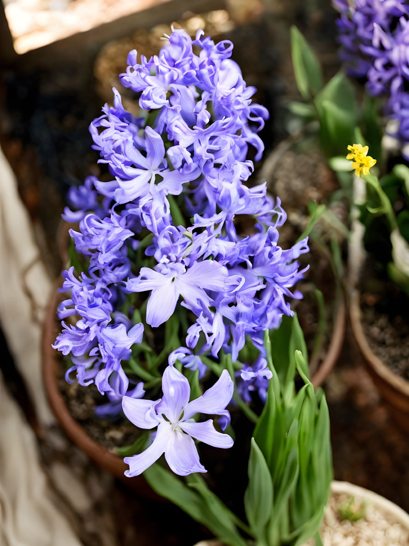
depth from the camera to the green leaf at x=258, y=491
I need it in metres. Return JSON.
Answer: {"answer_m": 0.361}
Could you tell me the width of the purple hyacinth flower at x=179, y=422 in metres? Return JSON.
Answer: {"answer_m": 0.050}
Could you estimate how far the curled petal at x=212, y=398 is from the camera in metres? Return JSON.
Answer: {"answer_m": 0.311}
